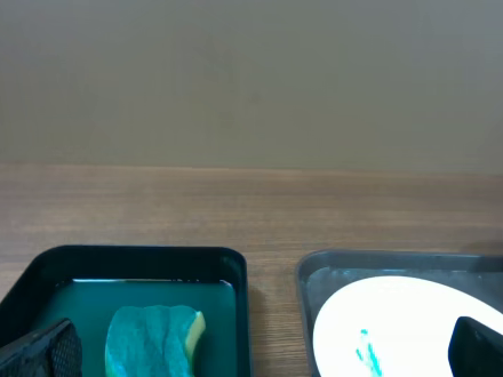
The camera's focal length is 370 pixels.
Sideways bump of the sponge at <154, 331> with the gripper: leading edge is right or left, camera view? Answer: left
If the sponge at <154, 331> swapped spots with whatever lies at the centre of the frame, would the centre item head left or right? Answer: left
